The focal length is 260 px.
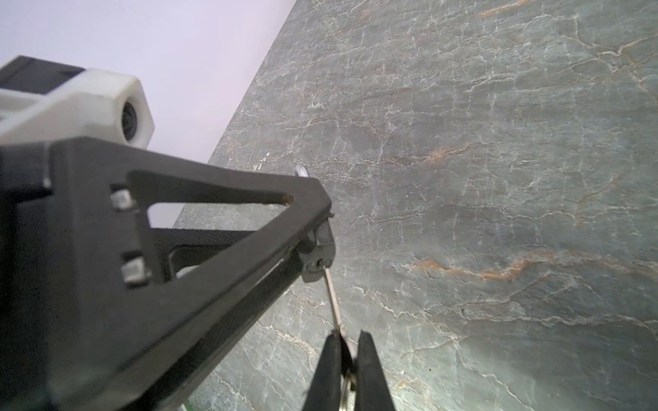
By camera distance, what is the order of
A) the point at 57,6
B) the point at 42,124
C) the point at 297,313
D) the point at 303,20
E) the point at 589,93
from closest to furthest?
the point at 42,124 → the point at 589,93 → the point at 297,313 → the point at 57,6 → the point at 303,20

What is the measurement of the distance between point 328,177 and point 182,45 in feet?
1.283

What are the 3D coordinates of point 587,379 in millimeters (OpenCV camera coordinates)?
(153, 96, 143)

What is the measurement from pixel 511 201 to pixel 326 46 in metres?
0.362

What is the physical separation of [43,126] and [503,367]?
0.267m

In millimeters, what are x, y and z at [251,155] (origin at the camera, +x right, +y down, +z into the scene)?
(-123, -76, 428)

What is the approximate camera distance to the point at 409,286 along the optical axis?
21.8cm

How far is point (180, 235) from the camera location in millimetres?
120

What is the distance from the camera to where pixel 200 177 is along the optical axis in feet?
0.295

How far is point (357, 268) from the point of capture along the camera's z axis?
0.253m

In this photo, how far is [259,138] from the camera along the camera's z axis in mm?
434

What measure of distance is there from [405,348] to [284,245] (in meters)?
0.169

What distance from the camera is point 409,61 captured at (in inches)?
12.12

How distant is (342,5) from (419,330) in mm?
480

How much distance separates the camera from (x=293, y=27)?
0.509 m

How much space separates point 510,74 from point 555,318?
200 millimetres

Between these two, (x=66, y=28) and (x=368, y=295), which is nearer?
(x=368, y=295)

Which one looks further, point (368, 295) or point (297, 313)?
point (297, 313)

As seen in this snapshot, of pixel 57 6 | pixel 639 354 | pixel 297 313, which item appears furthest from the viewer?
pixel 57 6

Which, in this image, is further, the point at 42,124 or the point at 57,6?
the point at 57,6

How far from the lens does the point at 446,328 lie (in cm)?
19.3

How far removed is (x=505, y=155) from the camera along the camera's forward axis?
0.210 m

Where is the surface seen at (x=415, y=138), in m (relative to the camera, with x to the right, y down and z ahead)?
(0.092, -0.067, 0.266)
